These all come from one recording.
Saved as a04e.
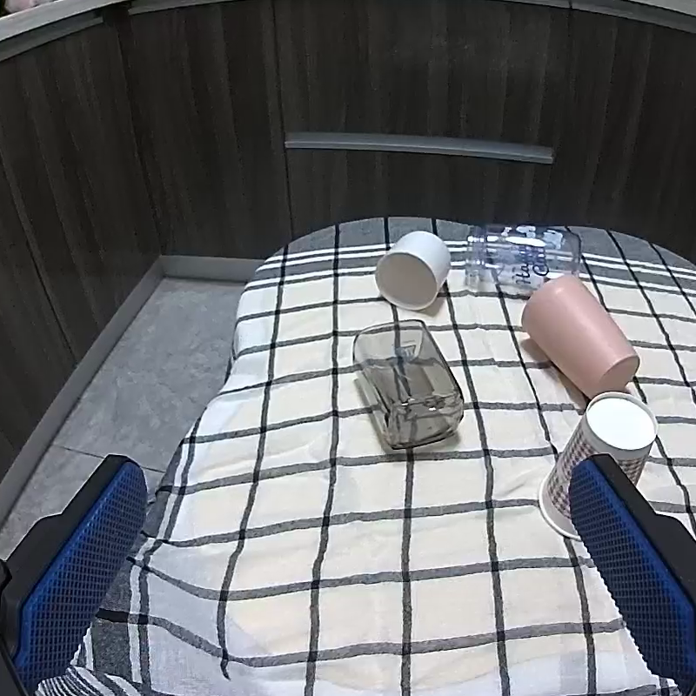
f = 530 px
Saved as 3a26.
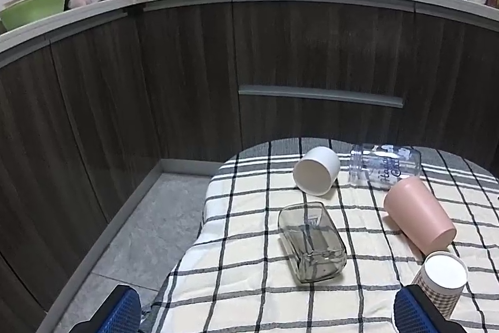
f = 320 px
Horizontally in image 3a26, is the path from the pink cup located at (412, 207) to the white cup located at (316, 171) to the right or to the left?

left

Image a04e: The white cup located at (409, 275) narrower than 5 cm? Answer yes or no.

No.

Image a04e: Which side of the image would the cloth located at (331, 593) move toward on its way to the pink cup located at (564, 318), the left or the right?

right

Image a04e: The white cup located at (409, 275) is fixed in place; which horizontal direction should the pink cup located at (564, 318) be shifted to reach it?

left

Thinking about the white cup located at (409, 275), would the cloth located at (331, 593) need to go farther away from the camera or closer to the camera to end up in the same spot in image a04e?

farther

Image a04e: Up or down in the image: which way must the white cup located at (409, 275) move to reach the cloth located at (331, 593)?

down

